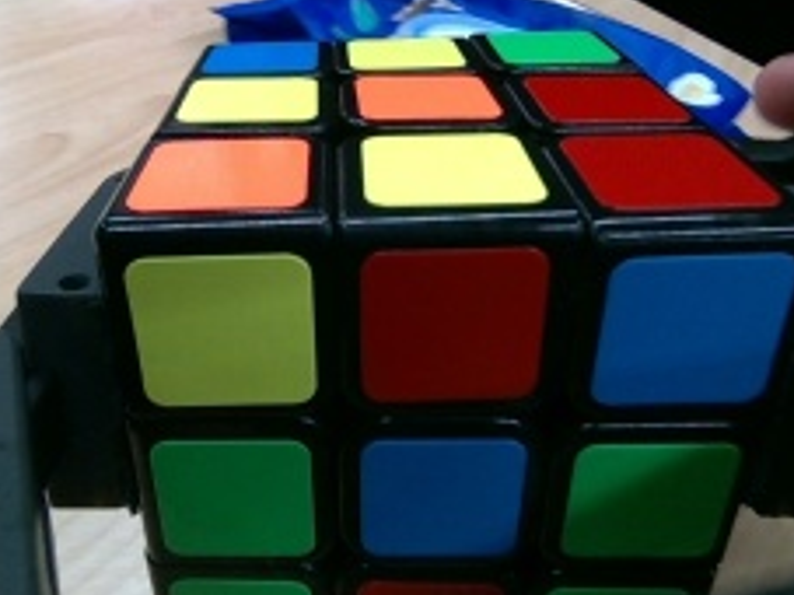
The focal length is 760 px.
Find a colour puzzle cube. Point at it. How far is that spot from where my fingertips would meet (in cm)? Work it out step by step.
Where the fingertips would meet: at (400, 243), depth ≈ 11.2 cm
Colour puzzle cube: at (459, 267), depth ≈ 6.2 cm
Ahead = object depth − fingertip depth = 6.2 − 11.2 = -5.0 cm
Right of the fingertips ≈ 0.0 cm
Down from the fingertips ≈ -0.1 cm
Distance = √(ahead² + right² + down²) = √((-5.0)² + 0.0² + (-0.1)²) = 5.0 cm
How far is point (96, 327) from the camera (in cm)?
7.3
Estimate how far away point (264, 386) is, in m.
0.07
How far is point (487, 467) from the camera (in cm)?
7.1
